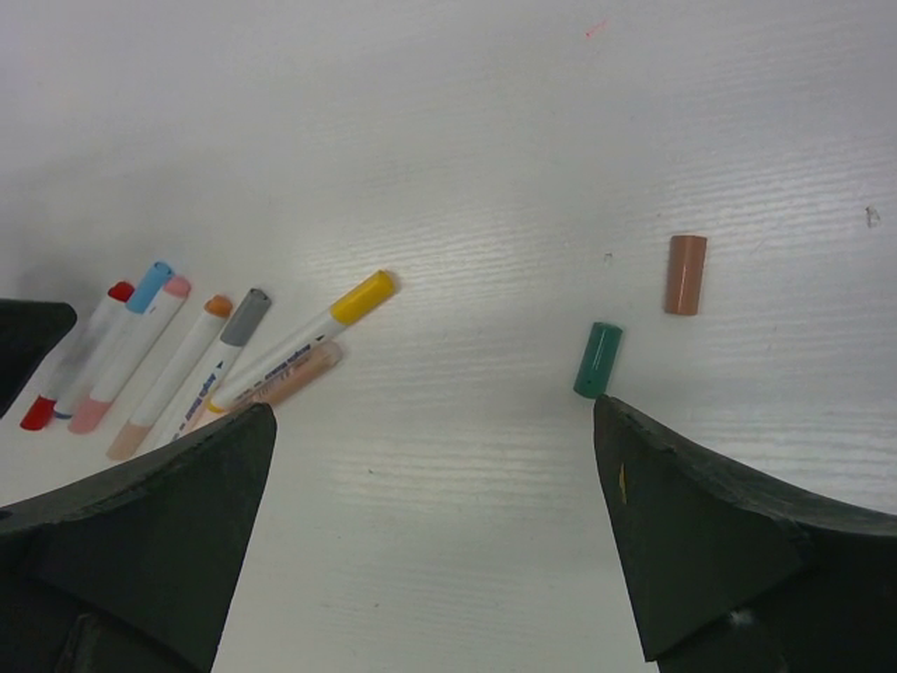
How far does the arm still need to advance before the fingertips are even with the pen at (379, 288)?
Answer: 9.9 cm.
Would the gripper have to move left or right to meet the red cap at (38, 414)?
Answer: Left.
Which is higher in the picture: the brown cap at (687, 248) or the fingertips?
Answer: The brown cap at (687, 248).
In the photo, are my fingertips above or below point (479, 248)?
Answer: Below.
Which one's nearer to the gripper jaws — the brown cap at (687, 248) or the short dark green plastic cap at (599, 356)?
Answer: The short dark green plastic cap.
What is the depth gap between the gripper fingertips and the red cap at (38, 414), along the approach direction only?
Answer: 10.1 cm.
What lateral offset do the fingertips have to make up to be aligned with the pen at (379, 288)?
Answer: Left 2.7 cm.
